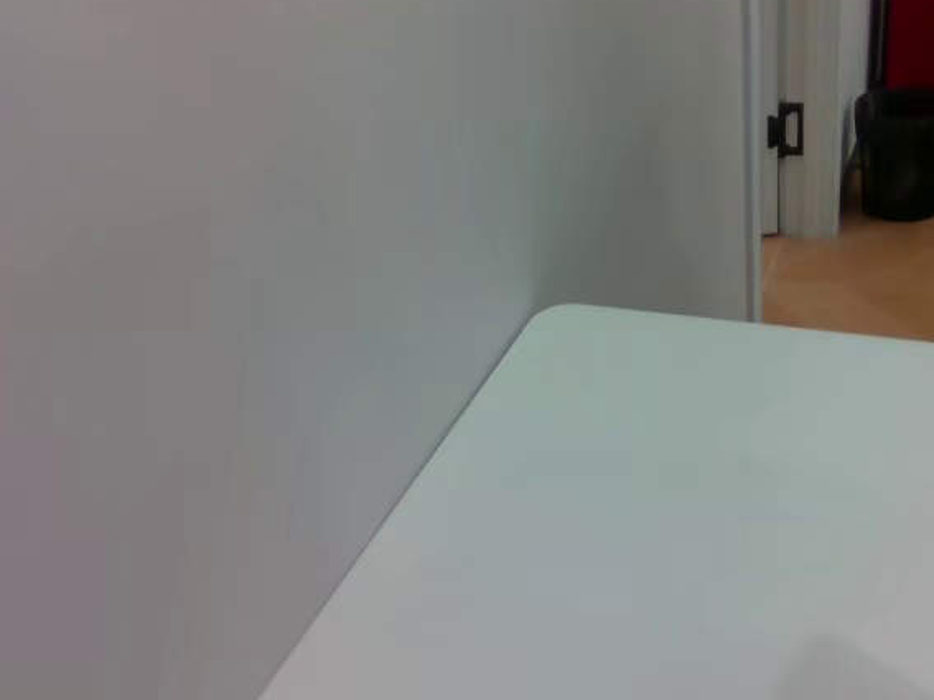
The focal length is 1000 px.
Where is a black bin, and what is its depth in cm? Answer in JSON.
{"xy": [905, 152], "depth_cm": 256.0}
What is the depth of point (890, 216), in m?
2.690
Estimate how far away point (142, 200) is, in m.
0.387
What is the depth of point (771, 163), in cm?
259.6
